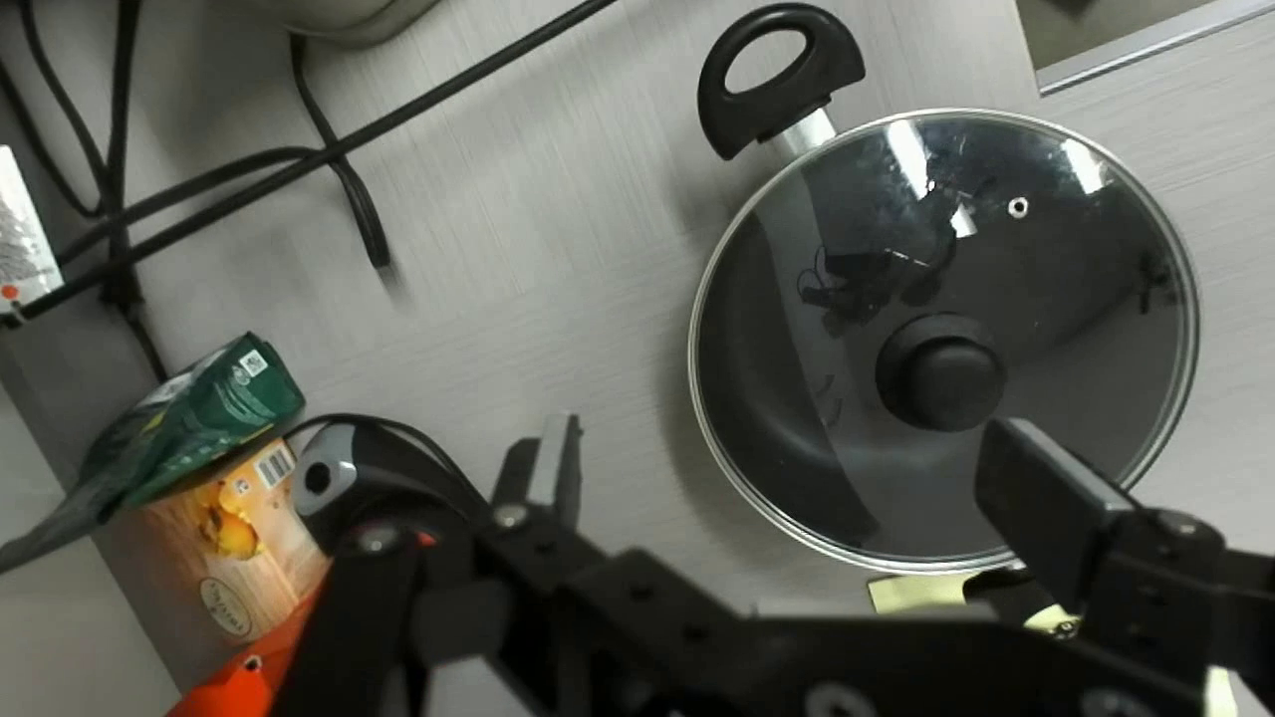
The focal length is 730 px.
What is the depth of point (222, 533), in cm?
56.9
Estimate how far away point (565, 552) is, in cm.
10.7
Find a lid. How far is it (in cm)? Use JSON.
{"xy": [796, 398], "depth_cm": 42.4}
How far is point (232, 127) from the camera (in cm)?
53.7
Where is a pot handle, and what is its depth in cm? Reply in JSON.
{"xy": [837, 56], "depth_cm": 35.6}
